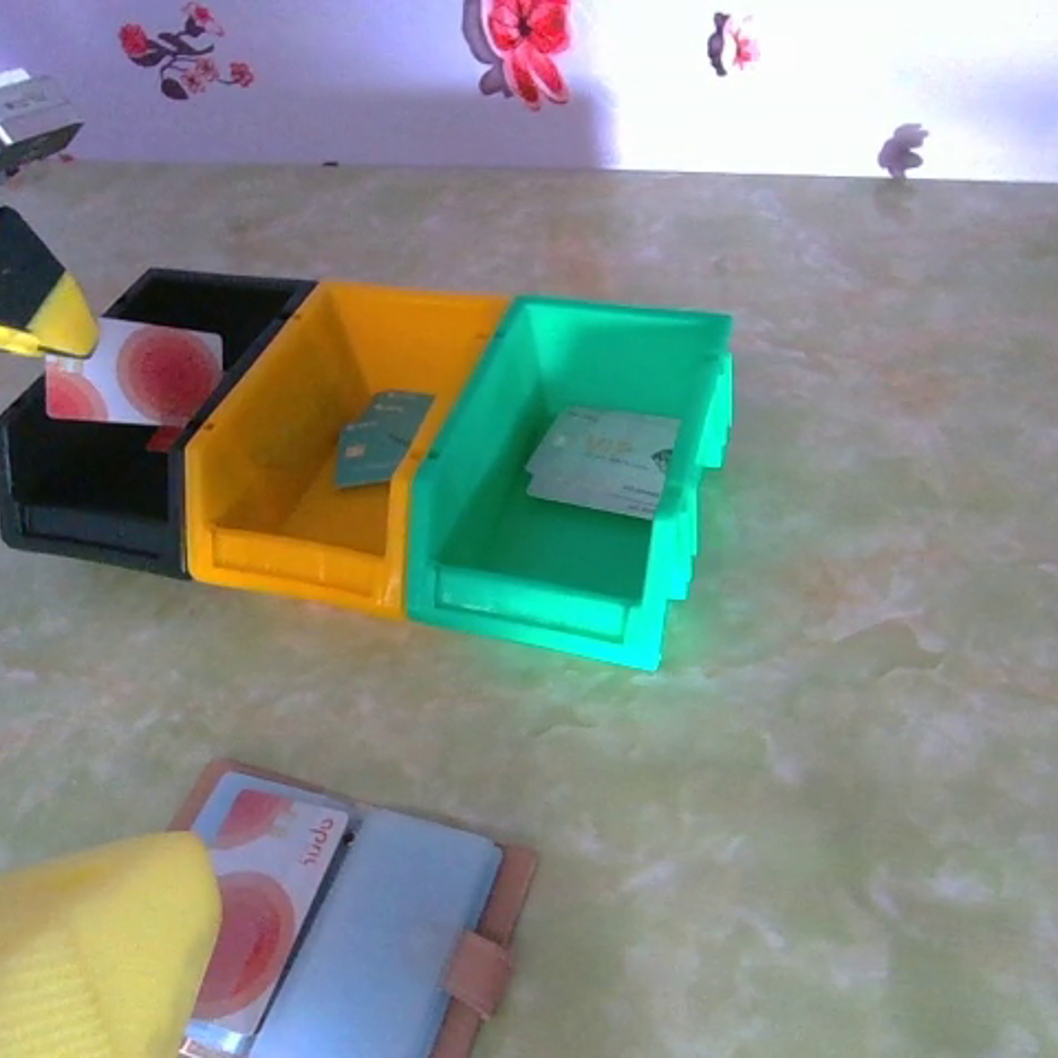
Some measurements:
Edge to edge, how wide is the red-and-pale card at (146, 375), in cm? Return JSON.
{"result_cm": 5.1}

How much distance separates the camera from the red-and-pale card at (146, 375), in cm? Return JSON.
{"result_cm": 44.3}

